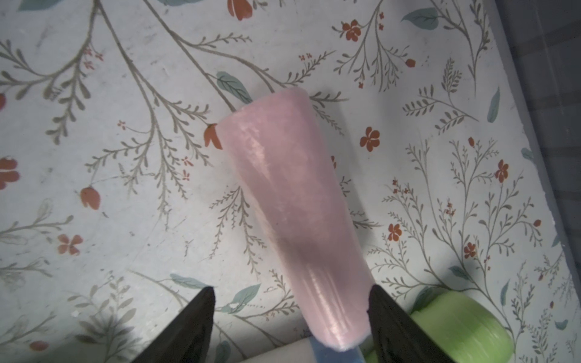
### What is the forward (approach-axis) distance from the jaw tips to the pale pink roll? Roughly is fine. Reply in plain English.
Estimated 25 mm.

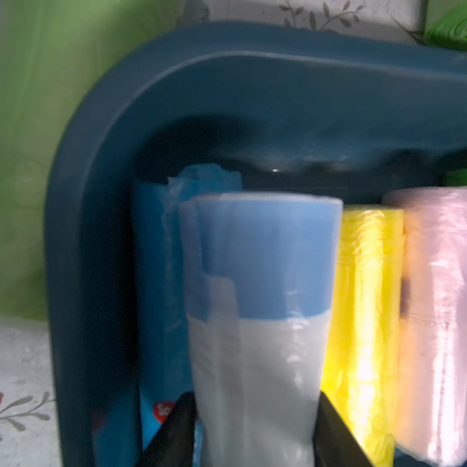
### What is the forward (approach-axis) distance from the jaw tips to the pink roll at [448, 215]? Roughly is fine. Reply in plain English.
Estimated 56 mm.

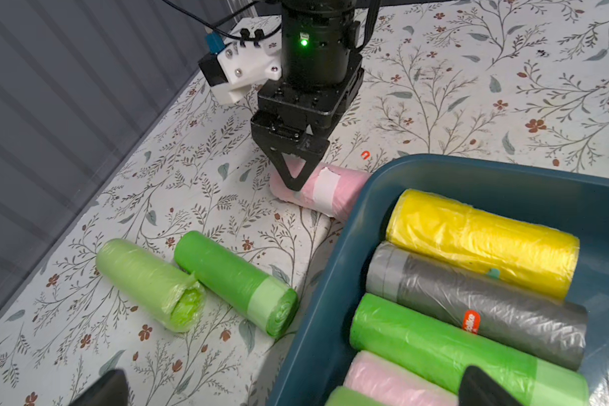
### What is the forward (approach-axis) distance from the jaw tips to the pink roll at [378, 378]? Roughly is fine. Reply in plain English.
Estimated 90 mm.

